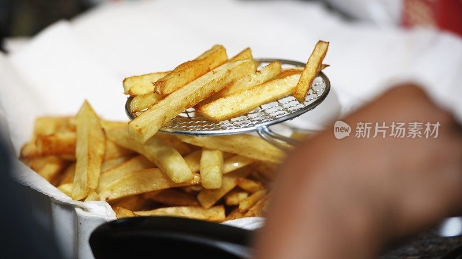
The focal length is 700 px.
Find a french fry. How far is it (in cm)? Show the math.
Pixel: (186, 99)
Opposite edges: (129, 133), (249, 59)
Size in the image = √((249 - 129)² + (133 - 59)²) = 141 px
Actual size ≈ 8.5 cm
Depth = focal length · actual size / size in the image = 700 · 8.5 / 141 = 42.2 cm
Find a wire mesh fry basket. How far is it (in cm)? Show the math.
Pixel: (252, 117)
Opposite edges: (130, 119), (328, 93)
Size in the image = √((328 - 130)² + (119 - 93)²) = 200 px
Actual size ≈ 12.8 cm
Depth = focal length · actual size / size in the image = 700 · 12.8 / 200 = 44.8 cm
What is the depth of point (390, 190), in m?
0.297
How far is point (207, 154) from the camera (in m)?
0.454
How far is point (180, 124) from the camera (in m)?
0.449
